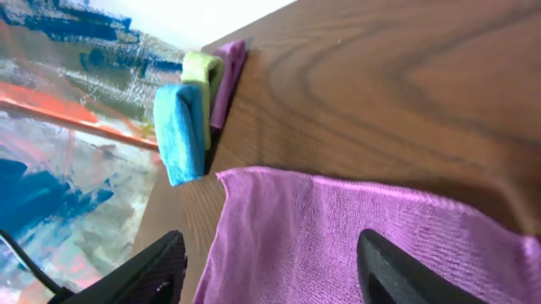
What's the distance to the blue cloth at pixel column 179, row 131 from the camera position?
=> 418 millimeters.
distance camera the point at column 439, row 152
=> 137 millimeters.
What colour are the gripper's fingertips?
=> Black or dark grey
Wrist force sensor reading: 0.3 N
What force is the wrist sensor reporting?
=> 0.3 N
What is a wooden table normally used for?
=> It is used as a flat surface for putting things on or working at.
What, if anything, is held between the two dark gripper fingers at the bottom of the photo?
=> Nothing is held between the gripper fingers.
